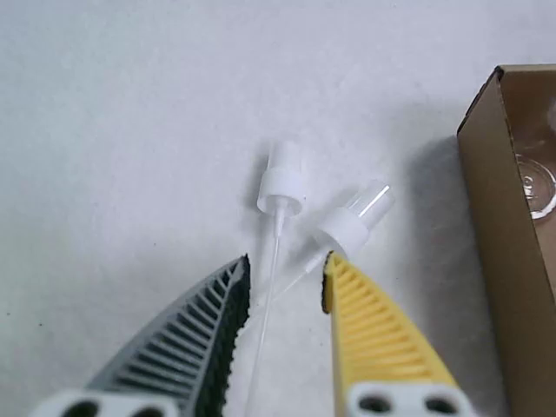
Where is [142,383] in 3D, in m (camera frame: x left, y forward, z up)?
(0.028, 0.081, -0.036)

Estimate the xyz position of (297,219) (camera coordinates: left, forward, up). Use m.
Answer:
(-0.011, 0.231, -0.005)

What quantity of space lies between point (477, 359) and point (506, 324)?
2.3 cm

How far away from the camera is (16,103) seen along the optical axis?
30.0cm

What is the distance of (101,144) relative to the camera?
27.5 centimetres

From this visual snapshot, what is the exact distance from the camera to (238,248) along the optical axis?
23.1 cm

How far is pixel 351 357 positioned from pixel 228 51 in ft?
0.863

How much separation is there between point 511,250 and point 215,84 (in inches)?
8.55

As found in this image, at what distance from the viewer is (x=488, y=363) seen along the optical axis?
0.198 meters

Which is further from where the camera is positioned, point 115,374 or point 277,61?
point 277,61

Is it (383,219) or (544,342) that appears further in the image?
(383,219)

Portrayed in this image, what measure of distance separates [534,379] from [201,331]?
15.3cm

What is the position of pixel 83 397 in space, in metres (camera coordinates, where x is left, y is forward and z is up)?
(0.036, 0.073, -0.035)

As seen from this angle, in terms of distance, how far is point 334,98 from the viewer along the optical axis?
0.875 ft

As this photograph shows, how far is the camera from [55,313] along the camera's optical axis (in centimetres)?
22.6

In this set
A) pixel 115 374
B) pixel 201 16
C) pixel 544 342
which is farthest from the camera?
pixel 201 16

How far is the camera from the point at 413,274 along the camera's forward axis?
0.222 metres

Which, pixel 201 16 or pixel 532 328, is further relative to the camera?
pixel 201 16

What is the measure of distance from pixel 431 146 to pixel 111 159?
0.211 meters

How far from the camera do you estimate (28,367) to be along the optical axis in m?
0.215

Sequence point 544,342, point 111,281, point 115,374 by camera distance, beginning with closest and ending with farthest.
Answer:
point 115,374 < point 544,342 < point 111,281

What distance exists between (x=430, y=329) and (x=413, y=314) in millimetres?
11

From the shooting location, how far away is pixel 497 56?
0.265 meters
